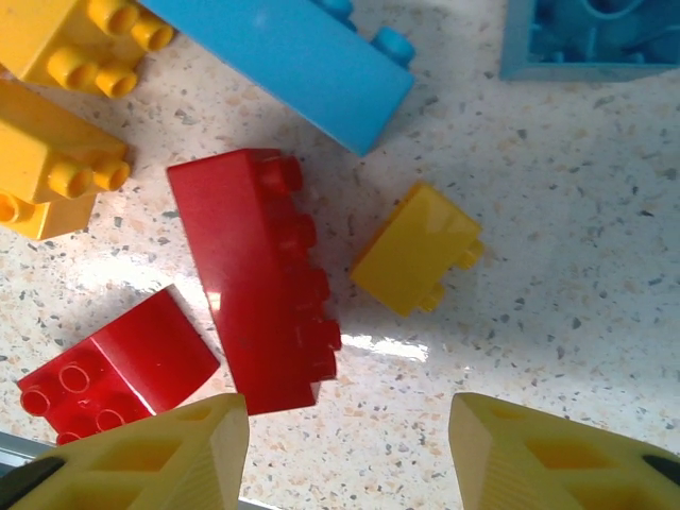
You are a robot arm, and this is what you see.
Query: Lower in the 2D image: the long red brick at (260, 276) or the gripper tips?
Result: The gripper tips.
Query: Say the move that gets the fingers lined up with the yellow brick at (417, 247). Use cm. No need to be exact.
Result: Right 2 cm; up 3 cm.
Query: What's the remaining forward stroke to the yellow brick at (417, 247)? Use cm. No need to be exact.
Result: 3 cm.
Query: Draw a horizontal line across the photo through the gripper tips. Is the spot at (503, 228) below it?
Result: No.
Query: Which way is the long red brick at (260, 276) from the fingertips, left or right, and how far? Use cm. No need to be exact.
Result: Left 2 cm.
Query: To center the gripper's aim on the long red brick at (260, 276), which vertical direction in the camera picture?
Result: Up.
